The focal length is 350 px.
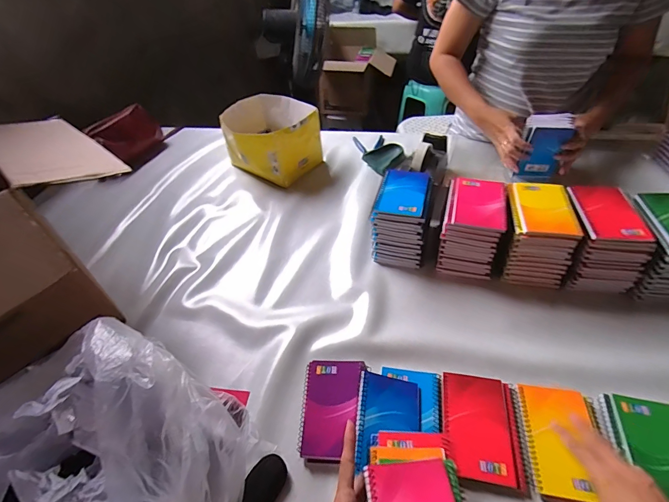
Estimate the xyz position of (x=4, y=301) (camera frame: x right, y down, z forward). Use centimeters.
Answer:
(-35.7, 5.5, 37.9)

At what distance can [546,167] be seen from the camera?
0.809m

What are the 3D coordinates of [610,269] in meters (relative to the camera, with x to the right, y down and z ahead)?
(0.443, 0.029, 0.574)

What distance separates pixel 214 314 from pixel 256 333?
3.68 inches

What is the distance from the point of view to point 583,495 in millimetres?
409

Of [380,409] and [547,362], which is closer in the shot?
[380,409]

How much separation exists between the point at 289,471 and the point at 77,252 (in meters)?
0.670

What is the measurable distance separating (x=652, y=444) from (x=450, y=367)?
238mm

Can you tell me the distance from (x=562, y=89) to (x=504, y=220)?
1.555 ft

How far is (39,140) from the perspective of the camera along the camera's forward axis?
569 millimetres

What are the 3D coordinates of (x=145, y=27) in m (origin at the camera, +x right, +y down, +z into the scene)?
(-0.788, -0.928, 1.446)

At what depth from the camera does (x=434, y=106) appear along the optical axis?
1724 millimetres

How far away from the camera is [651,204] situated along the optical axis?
57.9 cm

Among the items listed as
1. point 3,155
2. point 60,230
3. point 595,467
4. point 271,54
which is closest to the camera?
point 595,467

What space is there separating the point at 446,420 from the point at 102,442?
40.3 cm

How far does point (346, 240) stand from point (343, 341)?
0.760 feet

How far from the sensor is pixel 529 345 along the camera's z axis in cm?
55.4

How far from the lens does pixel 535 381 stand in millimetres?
510

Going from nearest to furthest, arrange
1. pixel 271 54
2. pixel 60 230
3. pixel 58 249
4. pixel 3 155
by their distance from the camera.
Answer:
pixel 58 249
pixel 3 155
pixel 60 230
pixel 271 54

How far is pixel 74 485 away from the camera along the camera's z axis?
35.5 centimetres

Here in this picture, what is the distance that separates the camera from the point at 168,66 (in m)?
1.654

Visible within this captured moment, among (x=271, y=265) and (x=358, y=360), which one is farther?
(x=271, y=265)

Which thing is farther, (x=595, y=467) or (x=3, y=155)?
(x=3, y=155)
